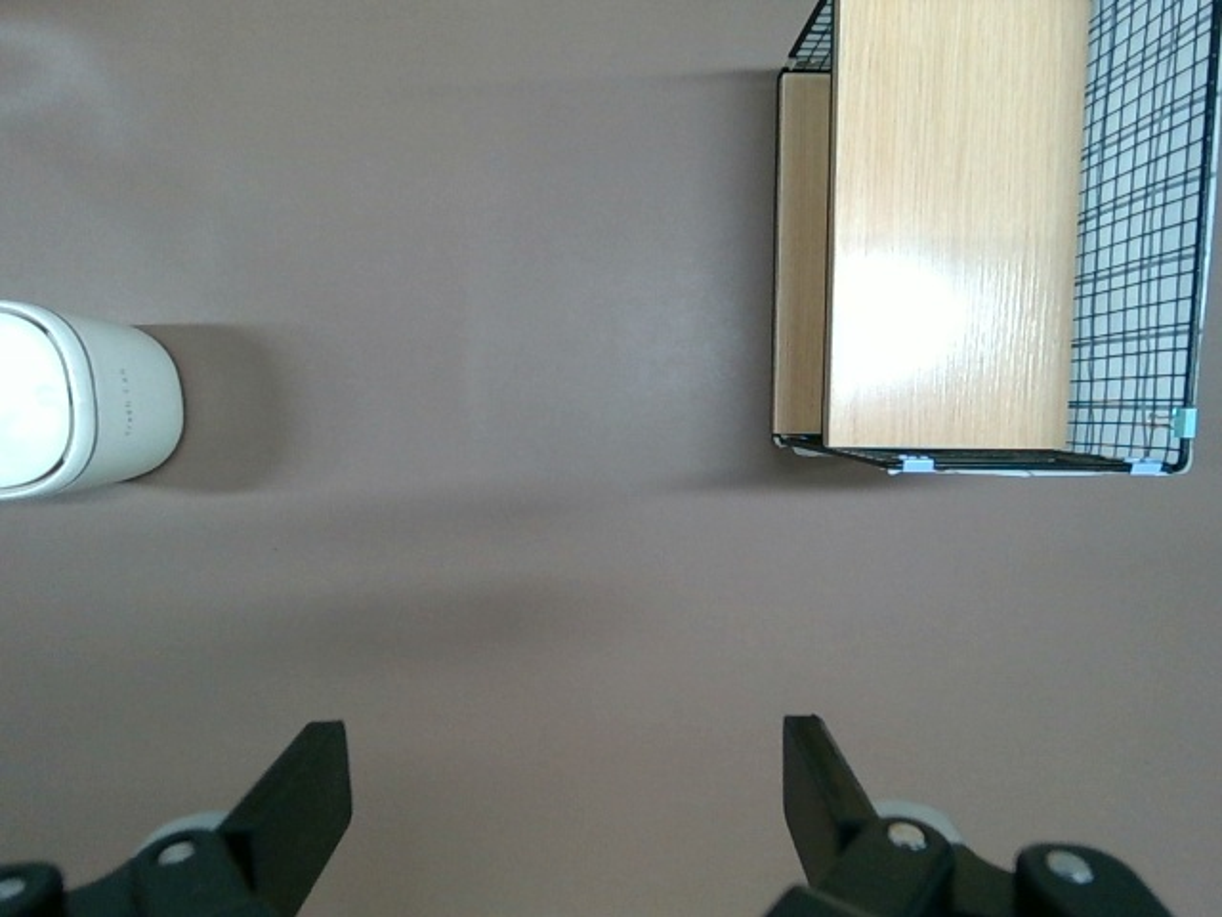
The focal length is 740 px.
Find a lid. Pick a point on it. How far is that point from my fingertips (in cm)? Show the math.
Where the fingertips would meet: pixel (573, 712), depth: about 15.5 cm
Lid: pixel (35, 396), depth: about 47.1 cm
Forward = object depth - fingertip depth = 47.1 - 15.5 = 31.6 cm
Right of the fingertips: about -36.8 cm
Down from the fingertips: about -9.4 cm
Total distance = sqrt(forward^2 + right^2 + down^2) = sqrt(31.6^2 + (-36.8)^2 + (-9.4)^2) = 49.4 cm
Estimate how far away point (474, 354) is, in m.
0.607
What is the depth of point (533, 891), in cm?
64.4
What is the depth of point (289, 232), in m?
0.597
